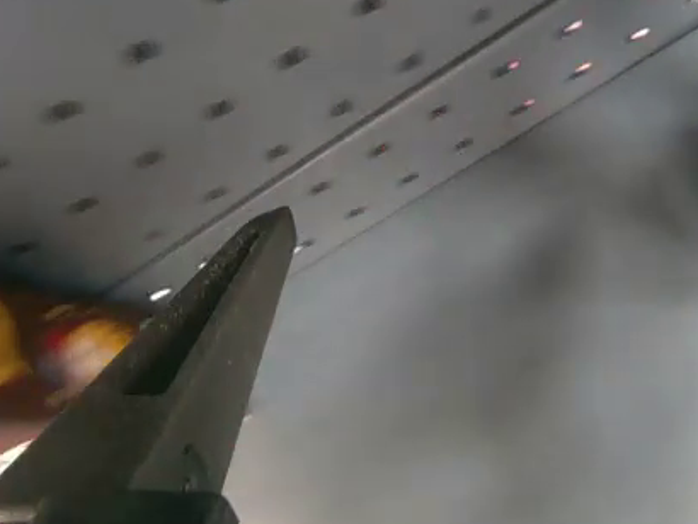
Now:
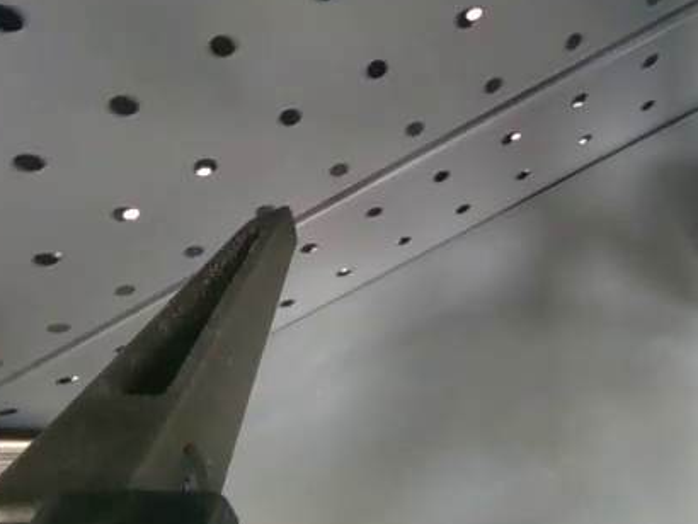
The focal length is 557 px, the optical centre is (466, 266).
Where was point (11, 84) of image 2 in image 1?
out of view
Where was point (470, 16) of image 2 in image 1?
out of view
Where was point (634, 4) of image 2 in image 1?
out of view
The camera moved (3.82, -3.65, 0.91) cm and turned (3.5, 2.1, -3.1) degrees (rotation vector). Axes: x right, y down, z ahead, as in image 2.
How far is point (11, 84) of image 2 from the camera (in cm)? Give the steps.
Match in image 1: out of view, so can't triangulate
Estimated depth ≈ 10.5 cm
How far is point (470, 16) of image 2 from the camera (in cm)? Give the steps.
Match in image 1: out of view, so can't triangulate
Estimated depth ≈ 13.5 cm
